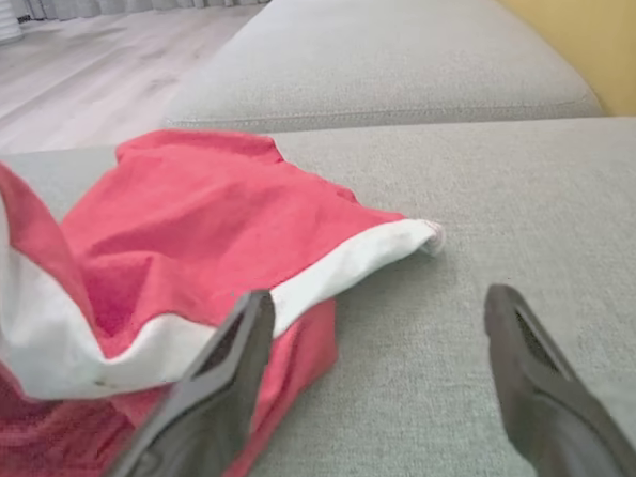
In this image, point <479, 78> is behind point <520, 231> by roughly 34.7 centimeters.
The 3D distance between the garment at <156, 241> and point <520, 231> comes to 18.1 centimeters.
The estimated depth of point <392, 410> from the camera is 19.0 centimeters.
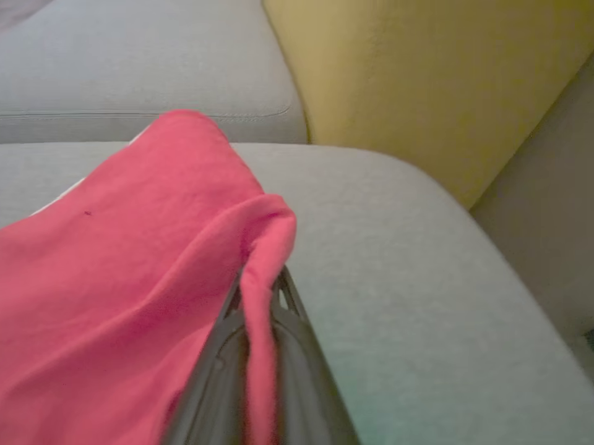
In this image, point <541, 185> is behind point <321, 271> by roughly 26.6 centimeters.
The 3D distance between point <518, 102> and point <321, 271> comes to 38.4 centimeters.
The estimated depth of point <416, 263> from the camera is 23.6 centimeters.
